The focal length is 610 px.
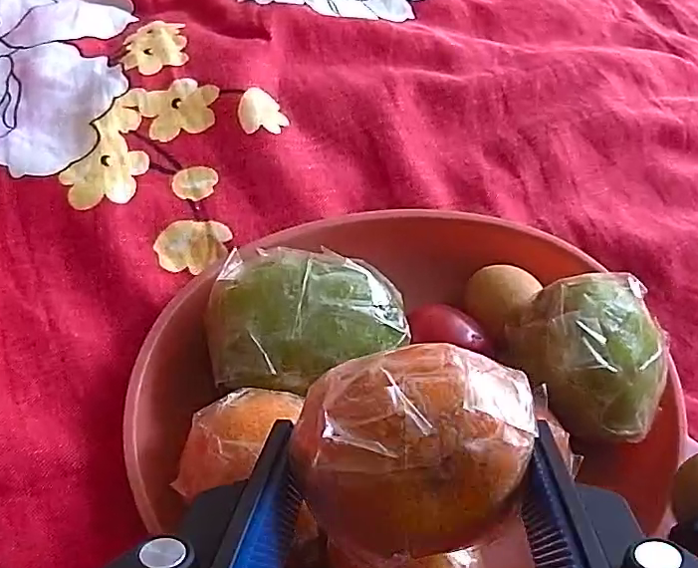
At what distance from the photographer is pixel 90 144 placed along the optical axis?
0.630 feet

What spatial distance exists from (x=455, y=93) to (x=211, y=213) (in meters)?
0.108

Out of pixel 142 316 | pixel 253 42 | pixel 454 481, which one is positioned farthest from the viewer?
pixel 253 42

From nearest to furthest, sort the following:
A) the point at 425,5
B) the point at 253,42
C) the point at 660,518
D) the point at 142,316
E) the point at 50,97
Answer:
1. the point at 660,518
2. the point at 142,316
3. the point at 50,97
4. the point at 253,42
5. the point at 425,5

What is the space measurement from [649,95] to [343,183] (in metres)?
0.160

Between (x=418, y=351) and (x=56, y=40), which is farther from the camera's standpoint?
(x=56, y=40)

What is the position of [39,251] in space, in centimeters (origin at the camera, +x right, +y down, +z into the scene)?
(-9.5, -1.0, 17.1)

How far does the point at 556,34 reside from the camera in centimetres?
29.0

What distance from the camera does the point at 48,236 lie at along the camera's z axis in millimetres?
174

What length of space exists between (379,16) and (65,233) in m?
0.176

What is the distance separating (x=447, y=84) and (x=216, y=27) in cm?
9.8

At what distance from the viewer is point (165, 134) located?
0.664ft

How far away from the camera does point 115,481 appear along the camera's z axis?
143 mm

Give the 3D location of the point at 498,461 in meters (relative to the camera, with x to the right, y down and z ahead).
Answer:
(0.024, 0.029, 0.096)

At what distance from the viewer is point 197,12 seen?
244mm

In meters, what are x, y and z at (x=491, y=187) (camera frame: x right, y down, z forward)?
(0.050, -0.034, 0.213)

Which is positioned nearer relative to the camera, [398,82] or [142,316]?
[142,316]

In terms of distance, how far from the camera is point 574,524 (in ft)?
0.268

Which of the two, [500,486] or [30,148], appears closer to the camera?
[500,486]

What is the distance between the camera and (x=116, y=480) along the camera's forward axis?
14.3 centimetres

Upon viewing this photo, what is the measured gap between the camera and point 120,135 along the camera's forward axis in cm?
19.8

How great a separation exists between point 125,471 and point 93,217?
0.259 feet
